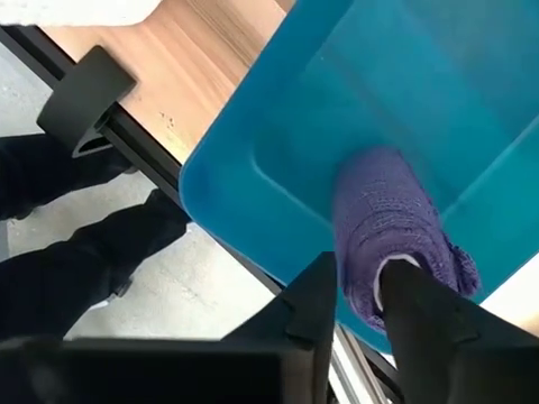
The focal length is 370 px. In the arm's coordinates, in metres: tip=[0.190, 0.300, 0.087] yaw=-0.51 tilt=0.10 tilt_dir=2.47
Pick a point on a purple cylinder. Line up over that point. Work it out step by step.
Purple cylinder: pixel (385, 219)
Spot straight below the gripper: (358, 266)
Offset right in the picture ≈ 0.008 m
Offset up in the picture ≈ 0.011 m
Picture right, in the arm's axes = (cos(yaw), sin(yaw)) = (cos(-0.51), sin(-0.51)) = (0.873, -0.488)
Picture up, in the arm's axes = (-sin(yaw), cos(yaw)) = (0.488, 0.873)
Move = offset right × picture right + offset up × picture up = 0.008 × (0.873, -0.488) + 0.011 × (0.488, 0.873) = (0.012, 0.006) m
Goal = tip + move = (0.190, 0.300) + (0.012, 0.006) = (0.202, 0.306) m
Distance to move = √(0.012² + 0.006²) = 0.013 m
Lined up already (within 0.02 m)? 0.013 < 0.02, so yes
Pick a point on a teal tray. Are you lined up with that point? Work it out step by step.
Teal tray: pixel (503, 101)
Spot straight below the gripper: (358, 266)
Offset right in the picture ≈ 0.070 m
Offset up in the picture ≈ 0.041 m
Picture right, in the arm's axes = (cos(yaw), sin(yaw)) = (cos(-0.51), sin(-0.51)) = (0.873, -0.488)
Picture up, in the arm's axes = (-sin(yaw), cos(yaw)) = (0.488, 0.873)
Move = offset right × picture right + offset up × picture up = 0.070 × (0.873, -0.488) + 0.041 × (0.488, 0.873) = (0.081, 0.002) m
Goal = tip + move = (0.190, 0.300) + (0.081, 0.002) = (0.271, 0.302) m
Distance to move = √(0.081² + 0.002²) = 0.081 m
Lined up (within 0.02 m)? 0.081 ≥ 0.02, so no
